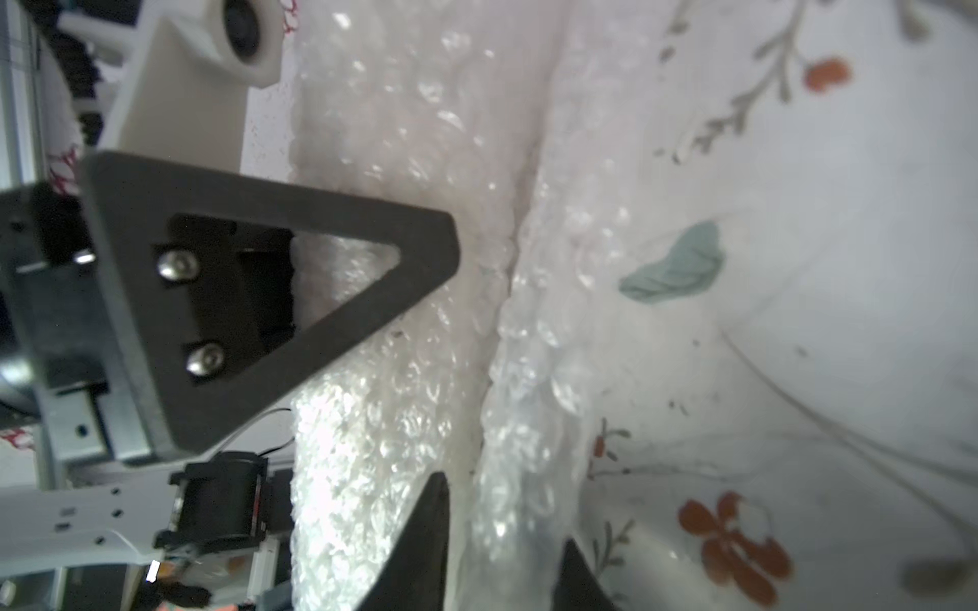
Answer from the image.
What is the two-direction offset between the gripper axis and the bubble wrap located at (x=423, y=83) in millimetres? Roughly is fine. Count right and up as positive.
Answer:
[-17, 95]
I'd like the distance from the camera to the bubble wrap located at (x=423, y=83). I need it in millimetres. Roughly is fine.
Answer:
89
